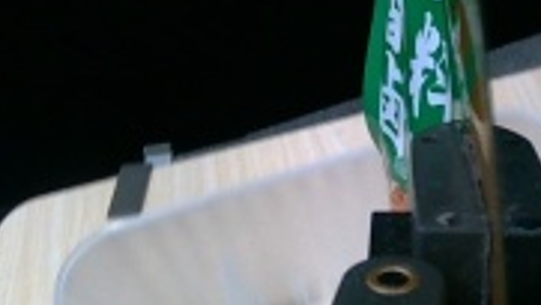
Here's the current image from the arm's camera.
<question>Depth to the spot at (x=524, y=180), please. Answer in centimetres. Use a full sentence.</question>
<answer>The depth of the spot at (x=524, y=180) is 8.4 centimetres.</answer>
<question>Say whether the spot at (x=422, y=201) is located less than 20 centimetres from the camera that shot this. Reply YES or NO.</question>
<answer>YES.</answer>
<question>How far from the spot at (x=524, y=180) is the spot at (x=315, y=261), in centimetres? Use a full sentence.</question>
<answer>The Euclidean distance from the spot at (x=315, y=261) to the spot at (x=524, y=180) measures 27.4 centimetres.</answer>
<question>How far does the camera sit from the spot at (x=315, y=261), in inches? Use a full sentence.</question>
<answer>From the lens, the spot at (x=315, y=261) is about 13.9 inches away.</answer>
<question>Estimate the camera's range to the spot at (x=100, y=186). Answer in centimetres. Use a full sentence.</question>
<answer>In this image, the depth of the spot at (x=100, y=186) is roughly 47.1 centimetres.</answer>
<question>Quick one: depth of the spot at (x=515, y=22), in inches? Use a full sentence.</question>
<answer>From where the picture was taken, the spot at (x=515, y=22) is about 44.6 inches away.</answer>
